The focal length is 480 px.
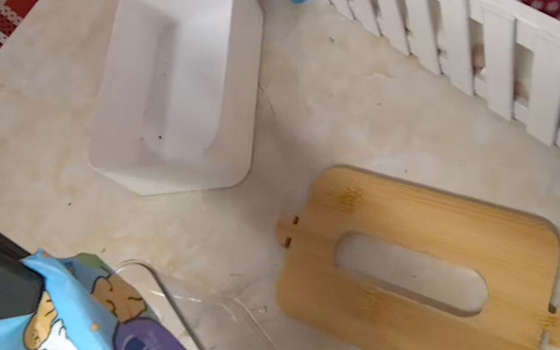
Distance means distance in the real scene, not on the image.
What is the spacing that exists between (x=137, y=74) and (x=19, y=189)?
176mm

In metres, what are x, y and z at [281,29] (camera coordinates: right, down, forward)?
(0.001, -0.126, 0.452)

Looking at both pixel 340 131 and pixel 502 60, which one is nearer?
pixel 502 60

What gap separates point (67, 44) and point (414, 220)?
450 millimetres

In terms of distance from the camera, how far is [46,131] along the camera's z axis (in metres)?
0.527

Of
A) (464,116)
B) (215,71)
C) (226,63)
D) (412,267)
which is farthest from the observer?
(215,71)

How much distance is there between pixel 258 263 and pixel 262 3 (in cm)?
24.1

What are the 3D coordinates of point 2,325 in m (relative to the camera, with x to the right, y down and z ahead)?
(-0.114, 0.057, 0.199)

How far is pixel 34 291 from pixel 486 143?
293 millimetres

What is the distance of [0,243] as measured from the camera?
20.4 centimetres

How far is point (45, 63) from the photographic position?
57.2 centimetres

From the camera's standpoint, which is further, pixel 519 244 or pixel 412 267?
pixel 412 267

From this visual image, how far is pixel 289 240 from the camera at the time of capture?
0.371 metres

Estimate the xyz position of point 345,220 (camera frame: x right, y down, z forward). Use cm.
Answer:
(4.9, 3.2, 35.7)

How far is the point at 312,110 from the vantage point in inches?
16.01

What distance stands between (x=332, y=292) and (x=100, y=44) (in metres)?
0.382

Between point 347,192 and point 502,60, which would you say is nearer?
point 502,60

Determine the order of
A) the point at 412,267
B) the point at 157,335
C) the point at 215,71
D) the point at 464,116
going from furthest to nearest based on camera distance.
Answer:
the point at 215,71
the point at 464,116
the point at 412,267
the point at 157,335

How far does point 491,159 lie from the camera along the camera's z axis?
1.104 feet

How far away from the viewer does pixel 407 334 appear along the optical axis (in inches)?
12.30

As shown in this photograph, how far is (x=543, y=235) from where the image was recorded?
302mm

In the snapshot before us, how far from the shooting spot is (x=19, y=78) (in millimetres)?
581

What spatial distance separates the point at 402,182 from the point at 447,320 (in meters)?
0.095
